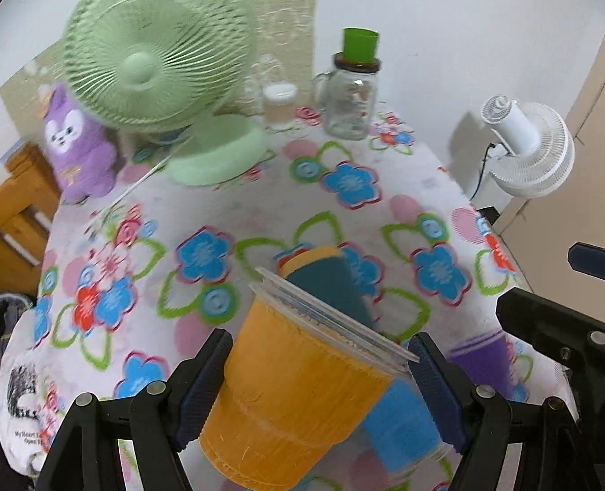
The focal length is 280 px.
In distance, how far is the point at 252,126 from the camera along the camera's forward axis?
16.81 inches

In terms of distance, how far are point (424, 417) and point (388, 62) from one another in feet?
1.97

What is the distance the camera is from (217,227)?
1.124ft

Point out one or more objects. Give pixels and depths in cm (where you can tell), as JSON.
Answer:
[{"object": "purple plush toy", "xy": [77, 145]}, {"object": "wooden chair", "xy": [4, 225]}, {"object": "orange plastic cup", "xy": [292, 390], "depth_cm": 7.5}]

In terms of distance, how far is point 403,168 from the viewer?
0.40 meters

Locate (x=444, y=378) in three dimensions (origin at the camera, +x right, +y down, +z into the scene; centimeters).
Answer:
(4.6, 4.3, 7.4)

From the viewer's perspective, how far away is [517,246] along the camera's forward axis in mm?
1105

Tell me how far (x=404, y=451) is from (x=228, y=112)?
56.3 cm

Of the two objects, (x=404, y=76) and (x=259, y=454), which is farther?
(x=404, y=76)

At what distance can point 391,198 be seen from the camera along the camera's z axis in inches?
14.46

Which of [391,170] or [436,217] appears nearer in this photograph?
[436,217]

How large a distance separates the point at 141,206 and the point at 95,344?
21.3 cm

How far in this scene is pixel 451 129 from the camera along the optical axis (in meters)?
0.67

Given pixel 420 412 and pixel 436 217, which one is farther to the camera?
pixel 436 217

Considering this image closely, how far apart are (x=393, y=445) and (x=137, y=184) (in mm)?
490

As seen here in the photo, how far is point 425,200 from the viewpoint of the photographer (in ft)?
1.20

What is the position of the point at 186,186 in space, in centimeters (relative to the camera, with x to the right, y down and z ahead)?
(-17.7, -9.0, 38.4)

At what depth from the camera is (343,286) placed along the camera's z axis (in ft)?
0.80
